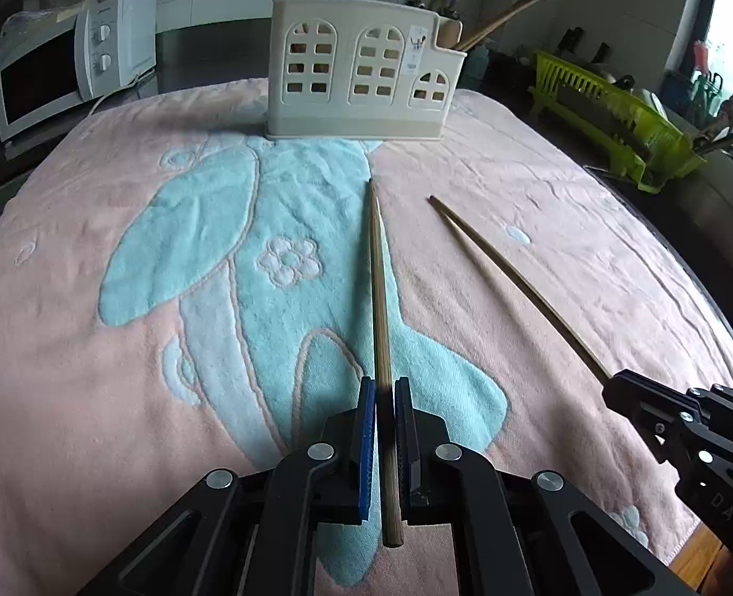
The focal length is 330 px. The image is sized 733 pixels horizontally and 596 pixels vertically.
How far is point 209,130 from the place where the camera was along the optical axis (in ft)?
0.957

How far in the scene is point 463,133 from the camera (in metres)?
0.365

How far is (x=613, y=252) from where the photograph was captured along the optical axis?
0.830 ft

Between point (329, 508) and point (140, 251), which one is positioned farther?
point (140, 251)

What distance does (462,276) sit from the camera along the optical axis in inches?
7.68

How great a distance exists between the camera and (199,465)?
106mm

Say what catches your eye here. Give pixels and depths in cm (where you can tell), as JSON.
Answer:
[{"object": "green dish rack", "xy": [624, 124], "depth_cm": 46.0}, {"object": "wooden chopstick", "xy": [379, 279], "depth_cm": 17.1}, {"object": "cream utensil holder", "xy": [363, 81], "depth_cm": 25.8}, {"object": "white microwave", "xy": [64, 71]}]

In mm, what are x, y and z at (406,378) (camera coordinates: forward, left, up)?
(117, -14, -29)

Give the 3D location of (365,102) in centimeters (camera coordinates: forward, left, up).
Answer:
(27.6, 0.3, 18.6)

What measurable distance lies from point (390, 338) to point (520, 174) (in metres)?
0.269

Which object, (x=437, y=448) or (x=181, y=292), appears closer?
(x=437, y=448)

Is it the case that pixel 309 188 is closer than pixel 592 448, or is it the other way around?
pixel 592 448

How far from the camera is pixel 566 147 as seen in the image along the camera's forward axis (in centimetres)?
52.8

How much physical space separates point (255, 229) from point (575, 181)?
38.5 centimetres

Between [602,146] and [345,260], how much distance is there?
0.720 meters

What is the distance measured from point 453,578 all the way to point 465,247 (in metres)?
0.192

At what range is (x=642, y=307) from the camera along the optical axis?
207 mm

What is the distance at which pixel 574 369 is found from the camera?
0.525ft
